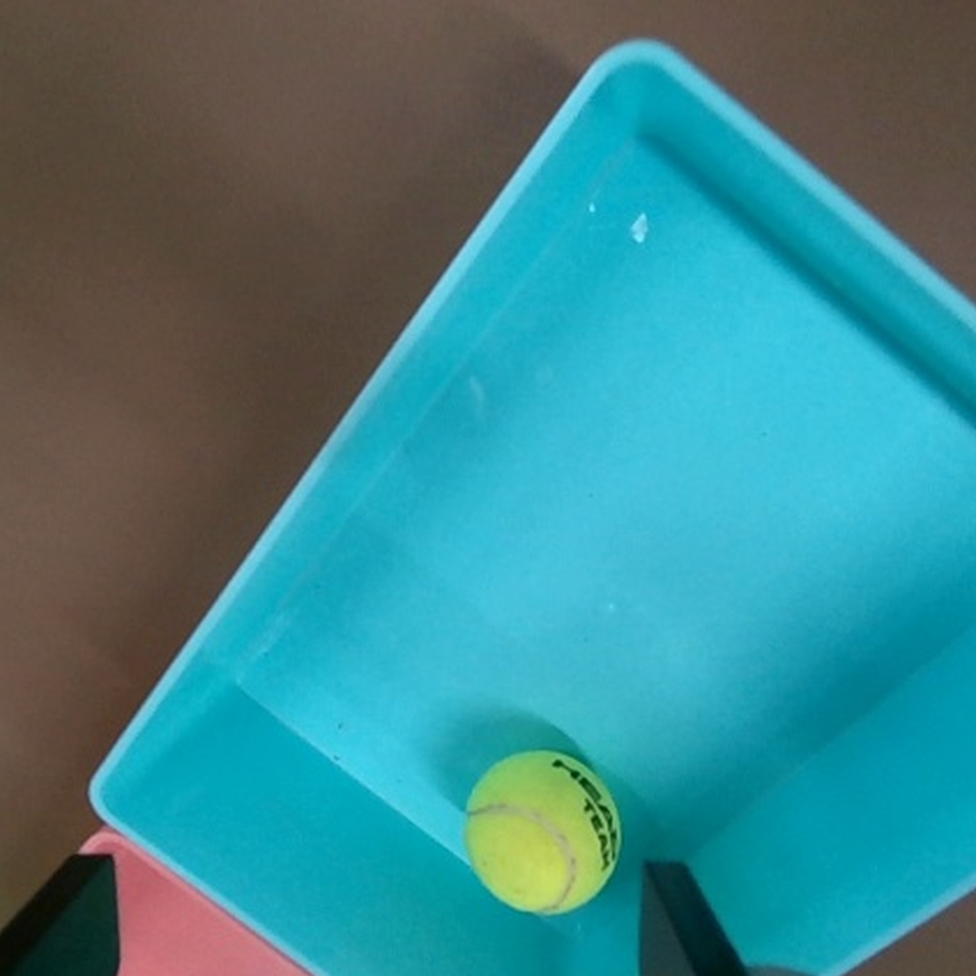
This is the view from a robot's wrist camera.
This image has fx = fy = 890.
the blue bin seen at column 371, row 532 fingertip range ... 22 centimetres
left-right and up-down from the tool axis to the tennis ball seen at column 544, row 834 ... Right by 5 centimetres, then down by 7 centimetres
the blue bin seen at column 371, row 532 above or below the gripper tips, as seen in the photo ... Above
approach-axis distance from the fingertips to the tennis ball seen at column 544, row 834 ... 18 centimetres
